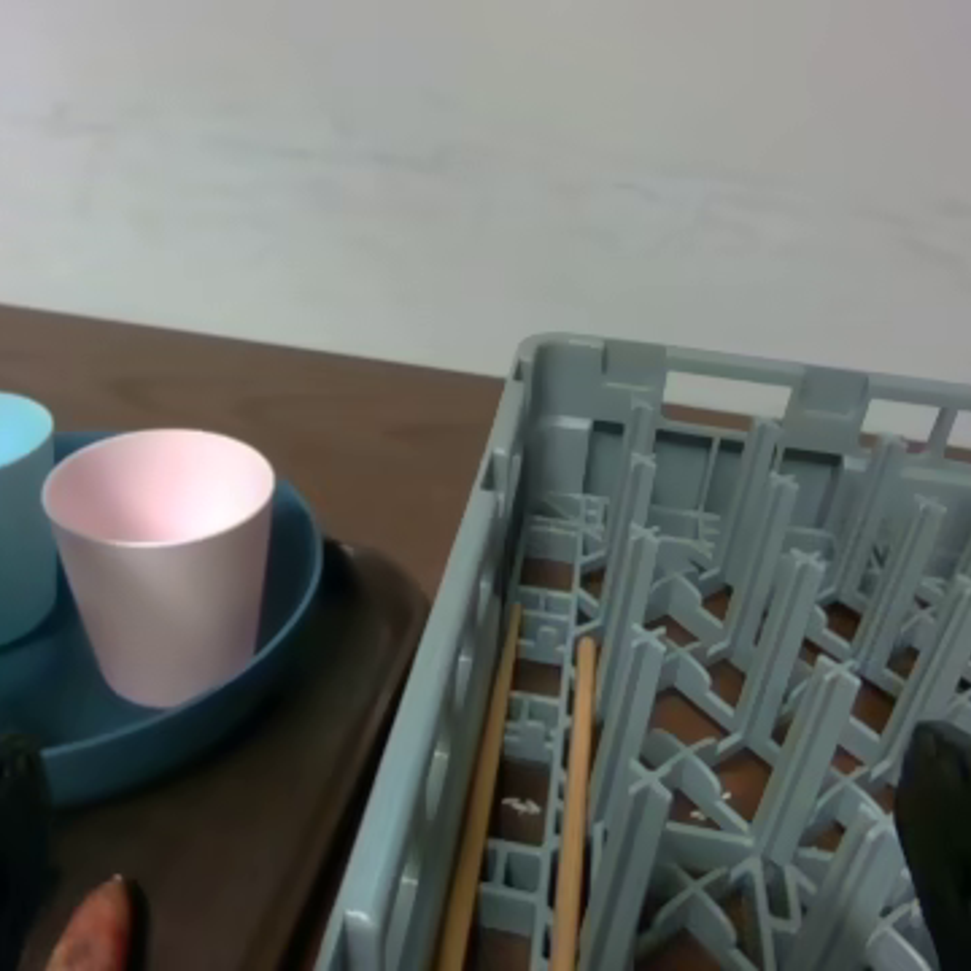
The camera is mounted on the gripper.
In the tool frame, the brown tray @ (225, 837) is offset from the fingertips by 73 millimetres to the left, 147 millimetres down and 133 millimetres forward.
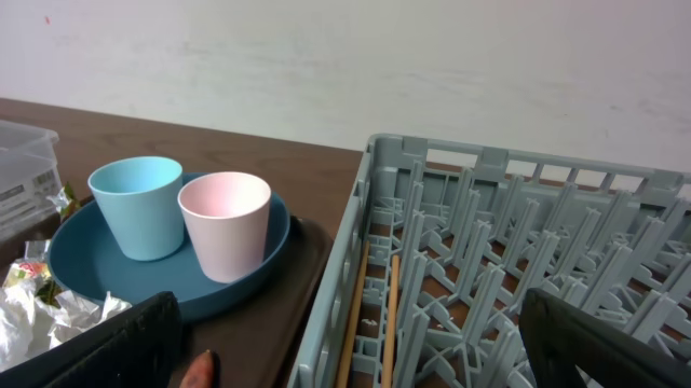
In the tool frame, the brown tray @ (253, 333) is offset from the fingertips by 72 millimetres to the left, 148 millimetres down and 135 millimetres forward.
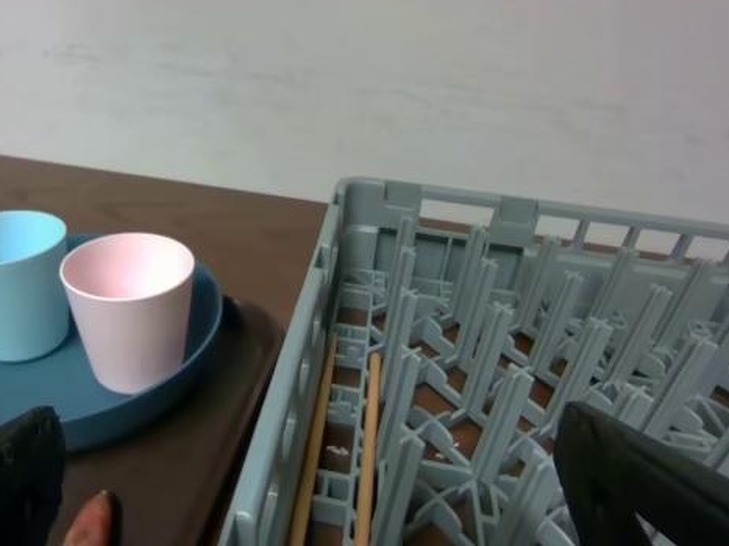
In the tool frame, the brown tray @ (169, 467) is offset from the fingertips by 72 millimetres to the left, 148 millimetres down and 135 millimetres forward.
